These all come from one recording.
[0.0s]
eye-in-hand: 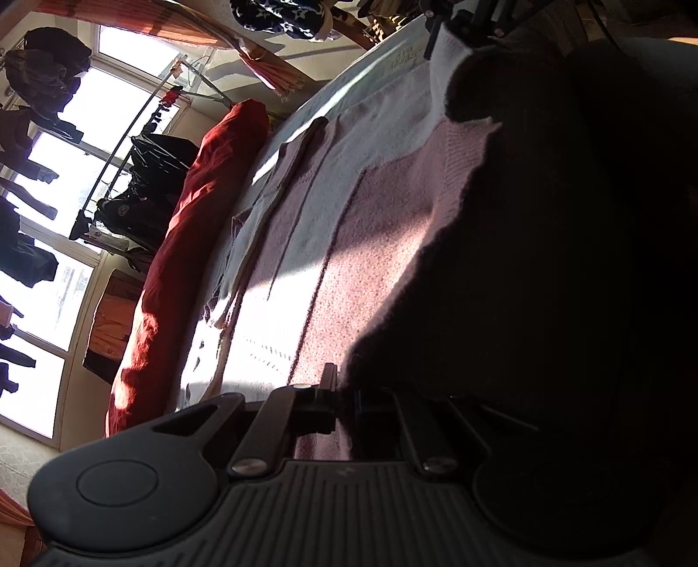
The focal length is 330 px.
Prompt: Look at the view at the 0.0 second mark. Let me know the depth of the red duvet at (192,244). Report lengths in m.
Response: I'd estimate 0.80 m.

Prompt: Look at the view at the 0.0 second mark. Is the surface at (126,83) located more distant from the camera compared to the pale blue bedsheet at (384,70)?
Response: Yes.

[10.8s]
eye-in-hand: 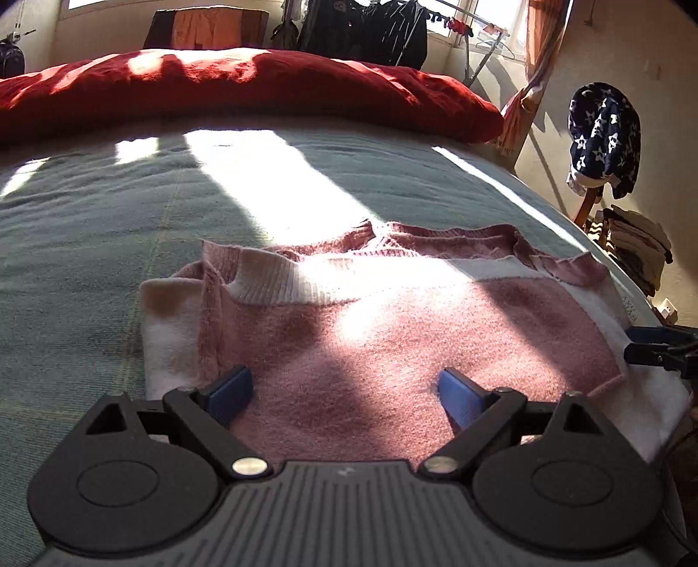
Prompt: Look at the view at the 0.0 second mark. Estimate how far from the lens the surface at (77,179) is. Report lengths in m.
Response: 1.82 m.

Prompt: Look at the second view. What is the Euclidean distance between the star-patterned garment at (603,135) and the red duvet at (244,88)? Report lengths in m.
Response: 1.05 m

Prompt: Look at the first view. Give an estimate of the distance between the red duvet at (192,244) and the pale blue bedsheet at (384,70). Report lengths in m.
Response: 0.65 m

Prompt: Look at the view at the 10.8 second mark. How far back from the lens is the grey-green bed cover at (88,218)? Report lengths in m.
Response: 0.23 m, roughly.

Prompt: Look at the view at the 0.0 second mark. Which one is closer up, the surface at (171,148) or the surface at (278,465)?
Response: The surface at (278,465), it seems.

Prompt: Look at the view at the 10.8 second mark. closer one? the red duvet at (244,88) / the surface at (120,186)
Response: It's the surface at (120,186).

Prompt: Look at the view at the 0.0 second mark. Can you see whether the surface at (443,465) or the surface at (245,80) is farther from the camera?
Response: Farther: the surface at (245,80)

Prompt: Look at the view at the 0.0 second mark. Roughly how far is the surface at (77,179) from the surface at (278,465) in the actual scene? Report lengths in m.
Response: Roughly 2.93 m in a straight line.

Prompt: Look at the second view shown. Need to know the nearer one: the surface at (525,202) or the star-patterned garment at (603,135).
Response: The surface at (525,202) is the nearer one.

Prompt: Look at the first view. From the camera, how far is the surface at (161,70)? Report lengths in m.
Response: The camera is 2.04 m from the surface at (161,70).

